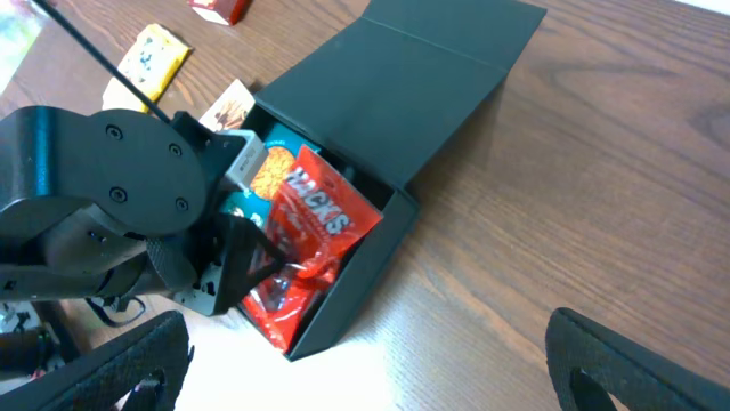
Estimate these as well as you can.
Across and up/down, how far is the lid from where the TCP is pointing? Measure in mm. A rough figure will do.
21 right, then 17 up

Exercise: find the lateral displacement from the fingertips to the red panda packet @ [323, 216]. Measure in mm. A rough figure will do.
35 left

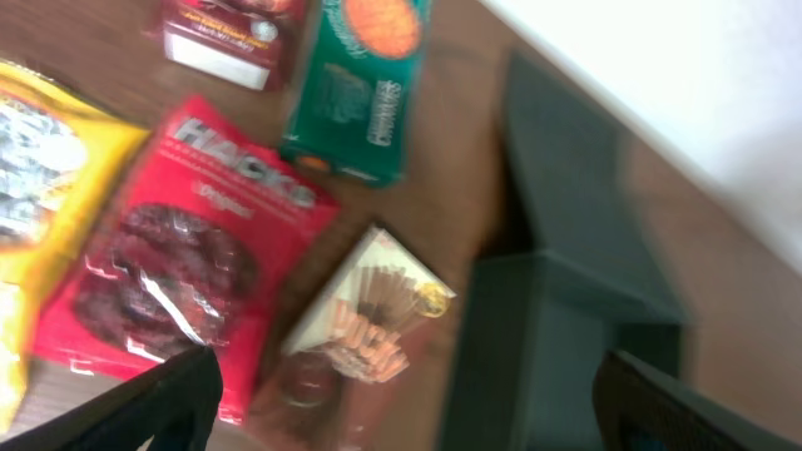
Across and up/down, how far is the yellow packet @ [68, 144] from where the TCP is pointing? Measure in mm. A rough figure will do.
170 left, then 19 up

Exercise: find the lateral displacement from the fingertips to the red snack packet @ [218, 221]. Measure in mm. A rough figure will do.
102 left

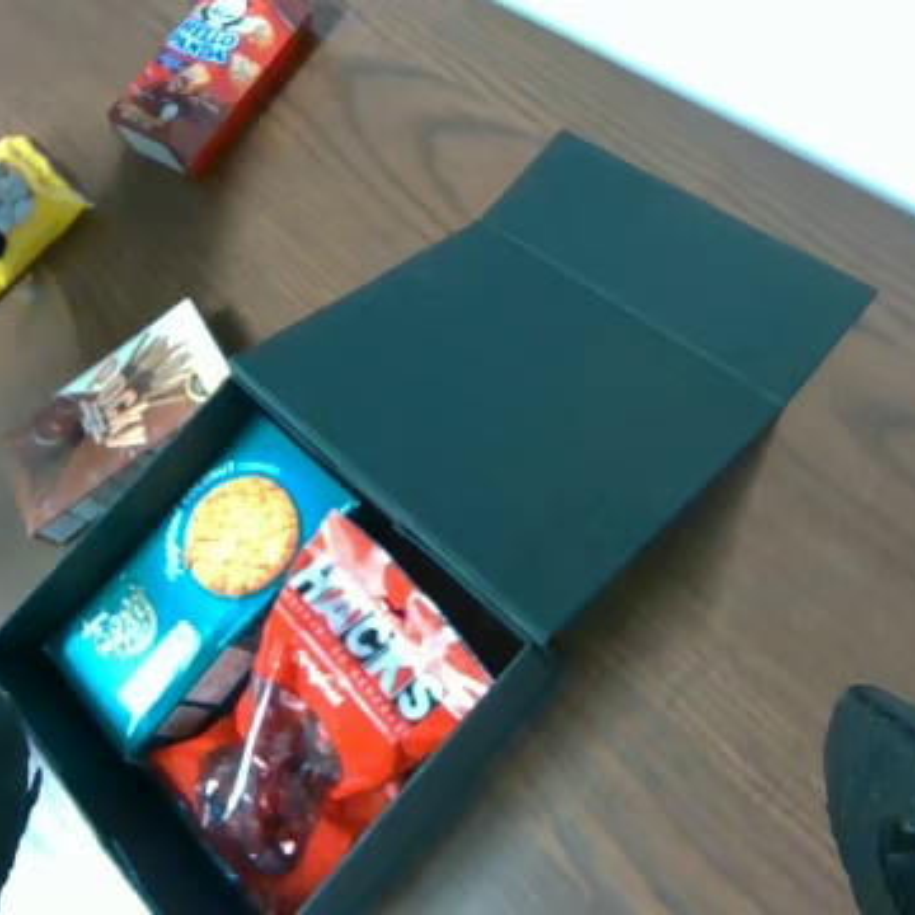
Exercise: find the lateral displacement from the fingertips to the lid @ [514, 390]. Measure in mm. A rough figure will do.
46 right

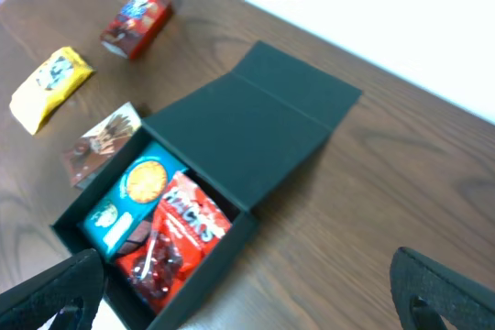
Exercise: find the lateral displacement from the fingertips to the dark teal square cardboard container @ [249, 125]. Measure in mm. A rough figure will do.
9 right

